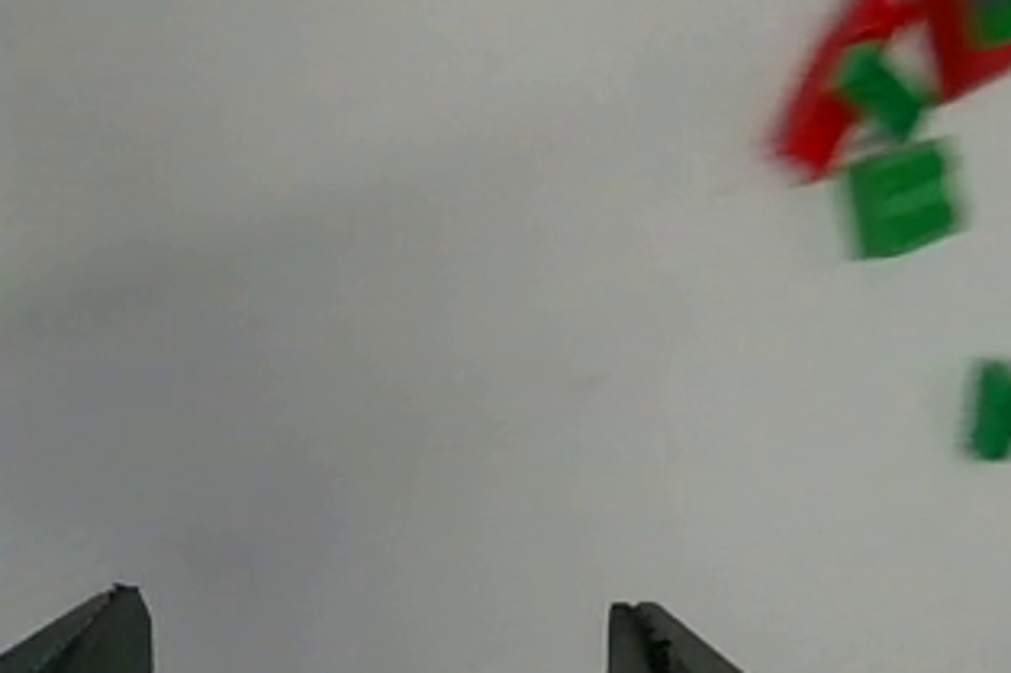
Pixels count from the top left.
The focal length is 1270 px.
### Can you estimate how wide the green brick at (896, 191) actually is, in mm? Leave out the unit.
35

